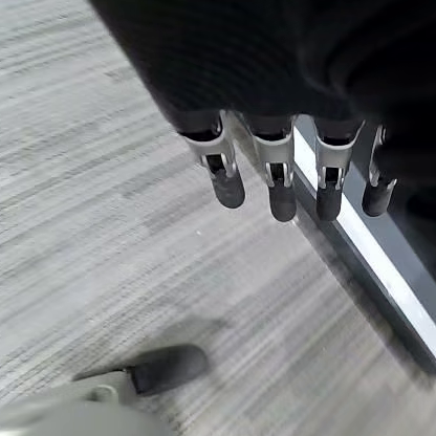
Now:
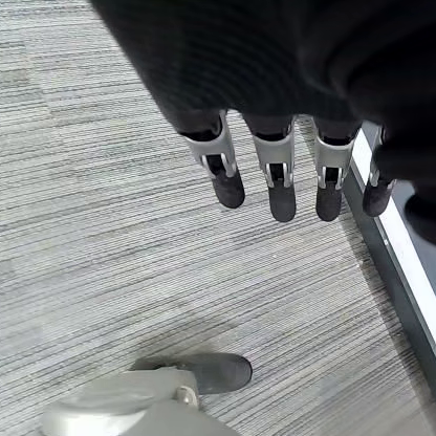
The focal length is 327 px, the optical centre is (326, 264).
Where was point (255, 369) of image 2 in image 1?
[209, 354]
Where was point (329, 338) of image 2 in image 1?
[280, 304]
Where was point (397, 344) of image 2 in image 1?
[351, 293]
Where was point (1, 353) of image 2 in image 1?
out of view
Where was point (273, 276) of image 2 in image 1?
[204, 256]
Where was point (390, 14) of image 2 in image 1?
on the gripper
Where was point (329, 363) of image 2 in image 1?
[286, 328]
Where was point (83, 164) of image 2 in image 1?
out of view
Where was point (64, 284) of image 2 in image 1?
out of view
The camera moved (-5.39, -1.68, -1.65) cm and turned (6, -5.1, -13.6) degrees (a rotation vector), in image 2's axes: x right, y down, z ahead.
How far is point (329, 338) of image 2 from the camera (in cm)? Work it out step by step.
Match in image 1: (280, 304)
Lens distortion: small
Corrected for the turn = (280, 304) rotated by (-6, 5.1, 13.6) degrees = (296, 330)
Shift in x = 296 - 329 = -33 px
Pixels from centre = 296 - 326 = -30 px
Depth = (focal length * move right - pixels from centre * move ahead) / shift = (327 * (-5.39) - (-30) * (-1.65)) / (-33) = (-1762.53 - 49.5) / (-33) = -1812.03 / (-33) = 54.9 cm
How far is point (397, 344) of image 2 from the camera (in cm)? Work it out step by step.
Match in image 1: (351, 293)
Lens distortion: small
Corrected for the turn = (351, 293) rotated by (-6, 5.1, 13.6) degrees = (369, 337)
Shift in x = 369 - 397 = -28 px
Pixels from centre = 369 - 326 = 43 px
Depth = (focal length * move right - pixels from centre * move ahead) / shift = (327 * (-5.39) - 43 * (-1.65)) / (-28) = (-1762.53 - (-70.95)) / (-28) = -1691.58 / (-28) = 60.4 cm
